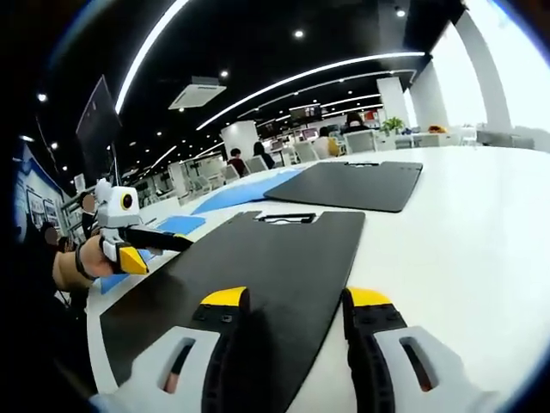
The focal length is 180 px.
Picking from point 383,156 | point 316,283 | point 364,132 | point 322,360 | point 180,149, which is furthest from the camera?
point 180,149

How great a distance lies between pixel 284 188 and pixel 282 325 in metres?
0.376

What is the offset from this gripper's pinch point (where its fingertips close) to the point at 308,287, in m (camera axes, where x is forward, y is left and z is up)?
(0.010, -0.001, -0.008)

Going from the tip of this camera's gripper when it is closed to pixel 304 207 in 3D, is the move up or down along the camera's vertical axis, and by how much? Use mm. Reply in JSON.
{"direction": "up", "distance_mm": 59}

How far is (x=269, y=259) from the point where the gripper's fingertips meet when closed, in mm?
70

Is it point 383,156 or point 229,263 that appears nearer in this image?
point 229,263

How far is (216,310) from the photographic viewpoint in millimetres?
78

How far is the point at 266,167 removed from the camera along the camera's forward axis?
10.654 ft

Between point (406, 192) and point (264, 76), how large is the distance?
4.700 m

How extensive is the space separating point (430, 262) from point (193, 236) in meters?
0.398

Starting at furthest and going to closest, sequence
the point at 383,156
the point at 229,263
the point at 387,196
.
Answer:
the point at 383,156 → the point at 387,196 → the point at 229,263

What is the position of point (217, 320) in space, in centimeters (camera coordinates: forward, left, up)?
(7.0, 3.6, -5.3)

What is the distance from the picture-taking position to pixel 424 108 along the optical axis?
391.2cm

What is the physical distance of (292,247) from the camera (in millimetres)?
200

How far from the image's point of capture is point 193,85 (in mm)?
2512

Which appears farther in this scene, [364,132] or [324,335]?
[364,132]

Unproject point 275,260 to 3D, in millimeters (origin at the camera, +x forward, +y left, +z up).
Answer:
(184, 18, -52)

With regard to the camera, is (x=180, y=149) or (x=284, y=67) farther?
(x=180, y=149)

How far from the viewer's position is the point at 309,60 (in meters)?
3.204

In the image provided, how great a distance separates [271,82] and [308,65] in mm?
1101

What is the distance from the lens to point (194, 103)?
10.794 ft

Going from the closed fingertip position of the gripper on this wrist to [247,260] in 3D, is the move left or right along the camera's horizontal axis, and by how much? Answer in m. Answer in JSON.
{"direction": "left", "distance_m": 0.063}

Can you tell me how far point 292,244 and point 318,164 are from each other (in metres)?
0.417

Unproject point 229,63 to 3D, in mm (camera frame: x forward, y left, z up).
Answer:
(2552, 1240, 2890)

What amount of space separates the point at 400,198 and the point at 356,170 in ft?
0.619

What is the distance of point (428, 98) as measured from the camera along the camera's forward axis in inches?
134.37

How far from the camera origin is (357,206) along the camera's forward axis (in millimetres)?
264
